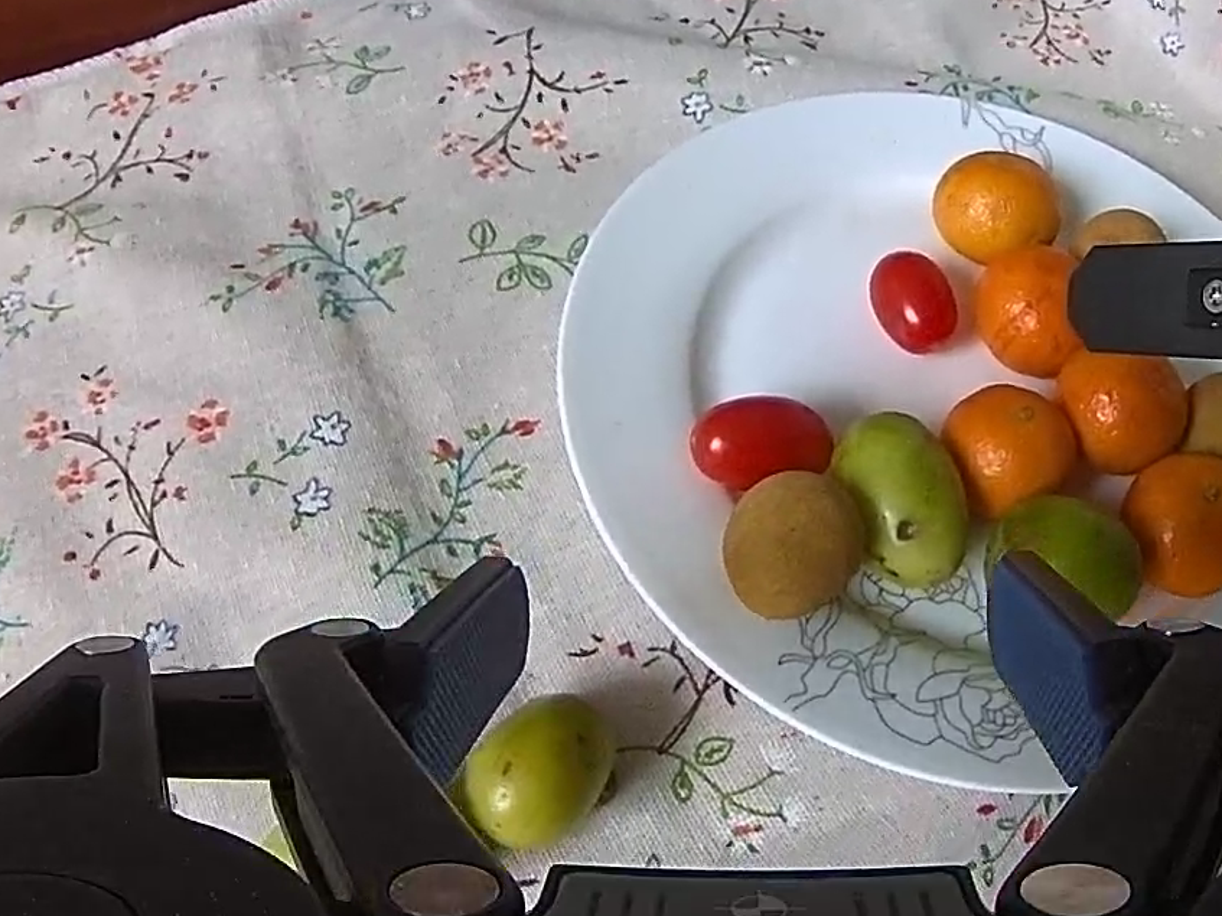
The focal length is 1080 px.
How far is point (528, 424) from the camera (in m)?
0.24
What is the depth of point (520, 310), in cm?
26.0
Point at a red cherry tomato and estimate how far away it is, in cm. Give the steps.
Position in the image: (756, 437)
Opposite edges: (691, 458), (825, 422)
Apparent size = √((825 − 691)² + (458 − 422)²) = 139 px
Physical size ≈ 2.9 cm
Depth = focal length × physical size ÷ apparent size = 1080 × 2.9 ÷ 139 = 22.5 cm
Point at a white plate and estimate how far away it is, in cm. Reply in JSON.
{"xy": [732, 261], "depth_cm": 27.2}
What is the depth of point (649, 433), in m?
0.23
